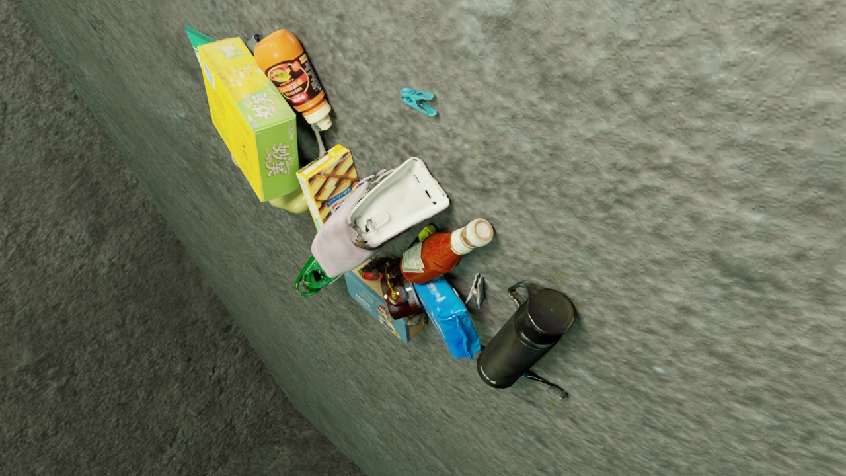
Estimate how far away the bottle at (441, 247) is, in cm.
83.9
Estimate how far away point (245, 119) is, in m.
0.905
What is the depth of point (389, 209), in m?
0.802
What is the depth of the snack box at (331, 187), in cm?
97.1
